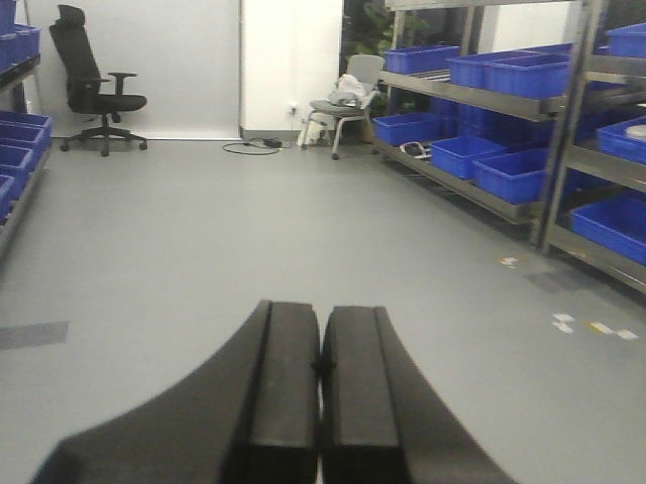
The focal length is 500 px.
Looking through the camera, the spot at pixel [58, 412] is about 136.0 centimetres away.
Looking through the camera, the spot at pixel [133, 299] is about 191.8 centimetres away.
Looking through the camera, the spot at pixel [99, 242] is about 241.5 centimetres away.
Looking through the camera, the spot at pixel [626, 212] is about 246.4 centimetres away.
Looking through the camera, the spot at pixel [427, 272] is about 226.2 centimetres away.
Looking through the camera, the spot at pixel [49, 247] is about 233.7 centimetres away.
